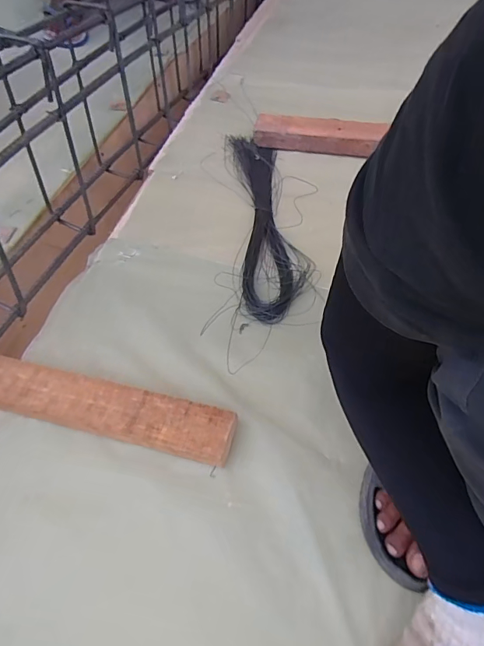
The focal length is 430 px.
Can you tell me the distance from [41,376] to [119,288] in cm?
16.8

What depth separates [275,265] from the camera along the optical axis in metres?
0.646

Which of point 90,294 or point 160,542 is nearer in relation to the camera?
point 160,542

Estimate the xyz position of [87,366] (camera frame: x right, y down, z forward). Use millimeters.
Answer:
(-201, 50, 613)

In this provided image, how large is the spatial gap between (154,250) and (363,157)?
0.417 metres

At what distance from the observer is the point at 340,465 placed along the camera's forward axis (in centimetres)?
52.2

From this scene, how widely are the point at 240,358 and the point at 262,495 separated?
163 millimetres

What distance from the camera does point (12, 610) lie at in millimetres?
498

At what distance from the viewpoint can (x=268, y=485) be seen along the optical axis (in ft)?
1.700

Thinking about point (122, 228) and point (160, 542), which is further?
point (122, 228)

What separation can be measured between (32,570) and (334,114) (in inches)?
35.11

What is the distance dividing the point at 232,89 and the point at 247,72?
0.064m

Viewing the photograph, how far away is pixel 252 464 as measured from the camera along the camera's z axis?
0.526 meters

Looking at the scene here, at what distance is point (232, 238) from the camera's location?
0.695 meters

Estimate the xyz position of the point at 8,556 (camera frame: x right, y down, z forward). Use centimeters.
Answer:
(-24.2, 23.8, 52.2)

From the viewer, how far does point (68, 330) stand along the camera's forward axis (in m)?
0.642

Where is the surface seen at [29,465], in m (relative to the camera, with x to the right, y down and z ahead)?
(-0.242, 0.157, 0.559)

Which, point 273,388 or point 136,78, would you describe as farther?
point 136,78

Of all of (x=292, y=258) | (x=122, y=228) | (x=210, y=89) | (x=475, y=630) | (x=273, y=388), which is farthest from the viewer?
(x=210, y=89)

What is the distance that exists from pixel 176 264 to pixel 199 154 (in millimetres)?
262

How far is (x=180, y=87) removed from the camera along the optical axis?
1030mm

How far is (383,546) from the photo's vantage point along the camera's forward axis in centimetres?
46.1

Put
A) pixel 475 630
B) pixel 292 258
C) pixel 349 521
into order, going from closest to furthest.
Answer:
1. pixel 475 630
2. pixel 349 521
3. pixel 292 258
